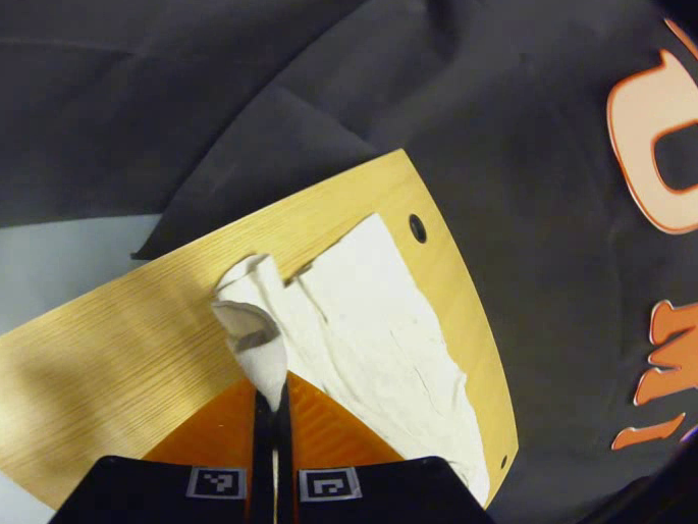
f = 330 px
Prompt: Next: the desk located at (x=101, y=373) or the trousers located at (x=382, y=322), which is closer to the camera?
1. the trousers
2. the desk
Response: 2.

